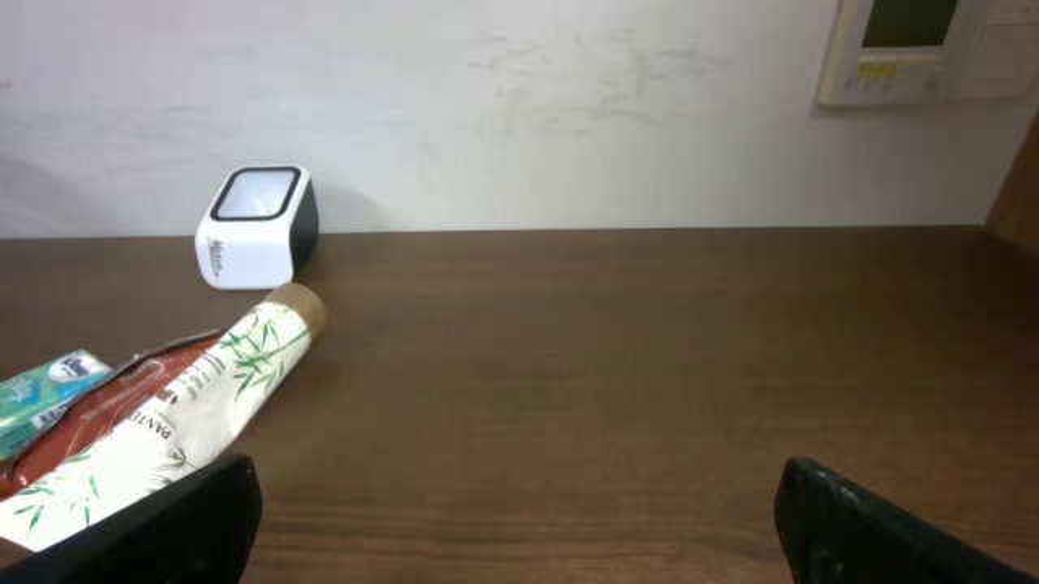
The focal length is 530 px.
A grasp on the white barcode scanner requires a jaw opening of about 115 mm.
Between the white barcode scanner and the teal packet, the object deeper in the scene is the white barcode scanner.
